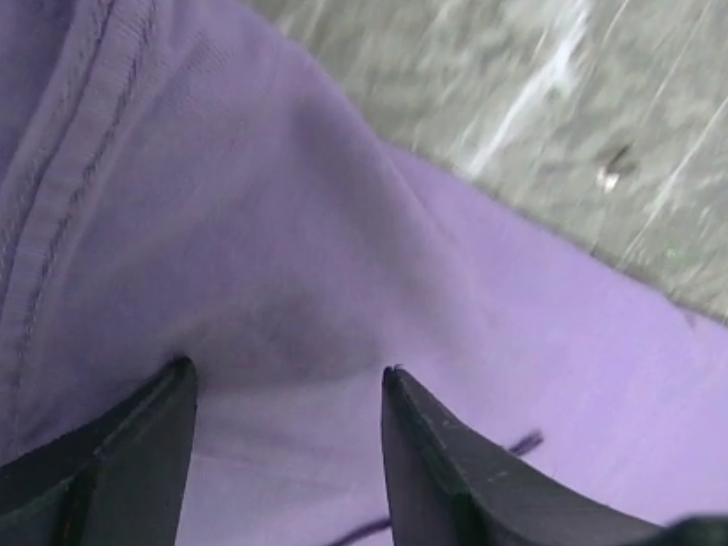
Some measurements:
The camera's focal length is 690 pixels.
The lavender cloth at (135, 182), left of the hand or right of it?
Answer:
left
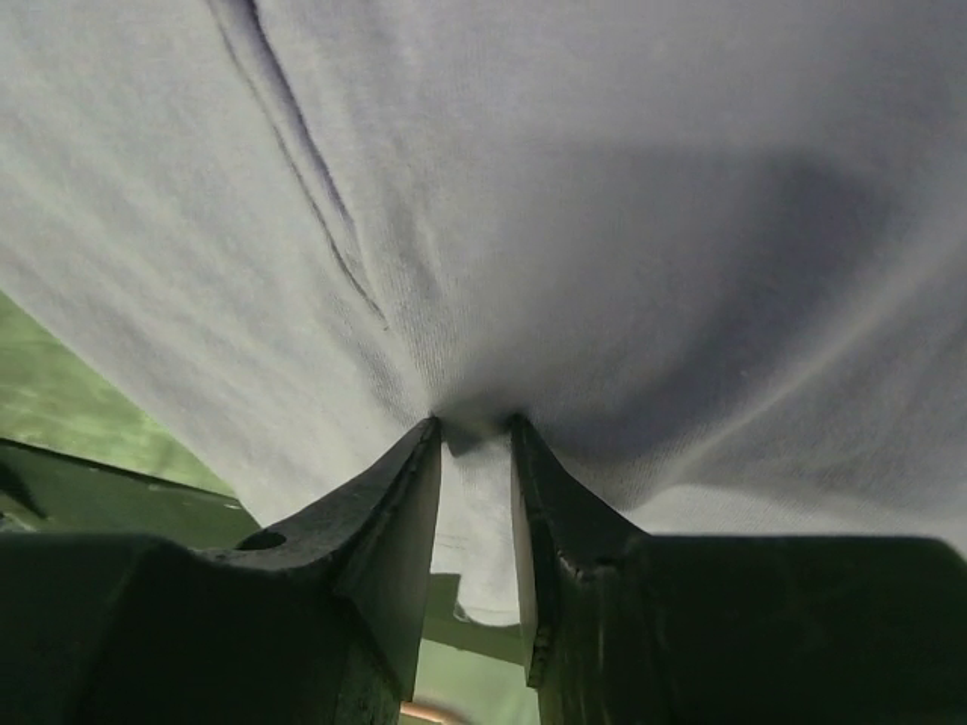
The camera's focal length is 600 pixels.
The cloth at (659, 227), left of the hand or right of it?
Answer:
right
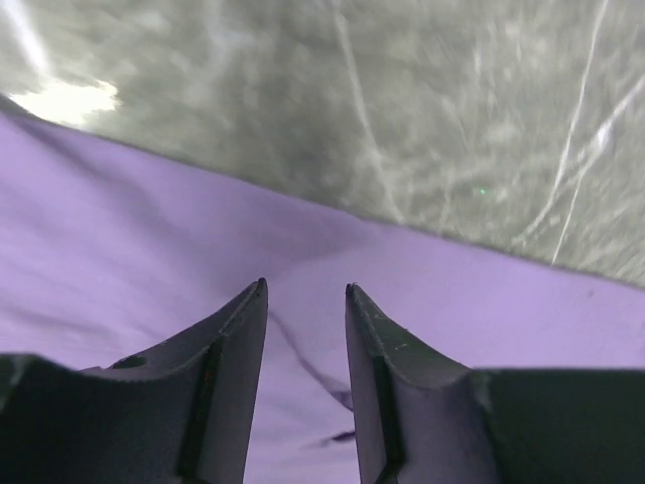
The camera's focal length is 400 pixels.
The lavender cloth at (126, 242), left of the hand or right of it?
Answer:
left
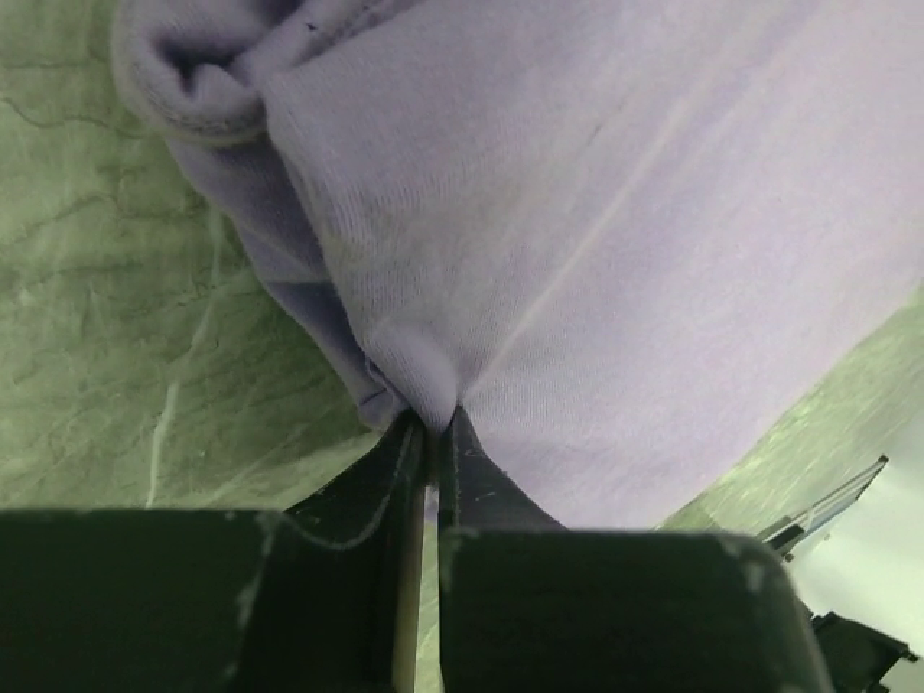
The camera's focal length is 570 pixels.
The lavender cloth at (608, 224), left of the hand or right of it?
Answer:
right
